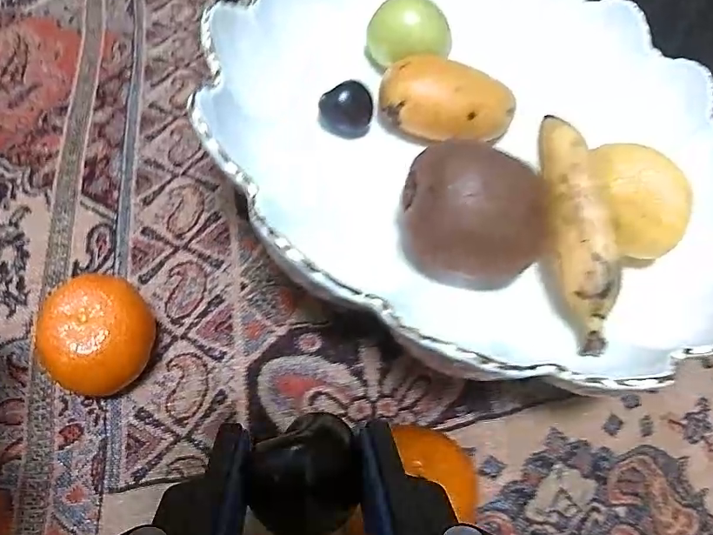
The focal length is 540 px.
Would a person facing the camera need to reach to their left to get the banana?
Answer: Yes
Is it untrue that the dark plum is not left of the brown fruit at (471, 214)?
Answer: Yes
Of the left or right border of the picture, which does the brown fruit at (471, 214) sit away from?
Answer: Left
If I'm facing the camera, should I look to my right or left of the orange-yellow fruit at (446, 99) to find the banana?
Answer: Left
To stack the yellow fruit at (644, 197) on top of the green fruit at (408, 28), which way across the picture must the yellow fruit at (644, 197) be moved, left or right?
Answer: Left
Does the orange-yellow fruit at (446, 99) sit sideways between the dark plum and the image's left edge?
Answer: No
